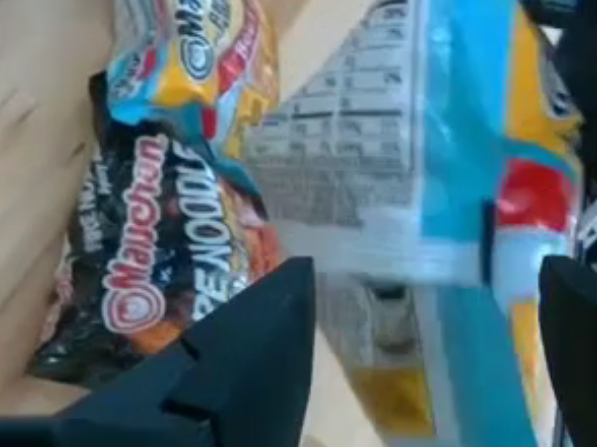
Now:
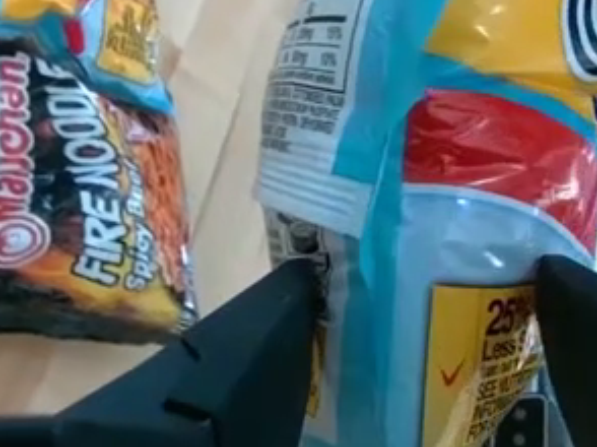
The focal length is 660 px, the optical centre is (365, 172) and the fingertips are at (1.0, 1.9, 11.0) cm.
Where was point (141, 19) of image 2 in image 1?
[266, 112]
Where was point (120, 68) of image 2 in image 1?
[242, 155]
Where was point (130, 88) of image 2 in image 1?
[248, 174]
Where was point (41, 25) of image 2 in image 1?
[184, 111]
